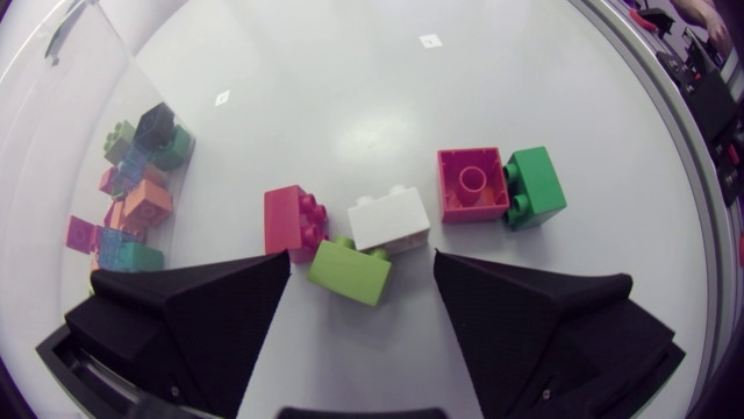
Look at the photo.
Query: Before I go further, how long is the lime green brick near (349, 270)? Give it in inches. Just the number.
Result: 1.2
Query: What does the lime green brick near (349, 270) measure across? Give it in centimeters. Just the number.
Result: 2.0
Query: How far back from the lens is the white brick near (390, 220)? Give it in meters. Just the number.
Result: 0.108
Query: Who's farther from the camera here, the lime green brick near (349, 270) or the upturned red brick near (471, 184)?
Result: upturned red brick
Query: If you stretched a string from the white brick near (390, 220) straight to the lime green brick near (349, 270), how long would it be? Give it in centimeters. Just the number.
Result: 2.6
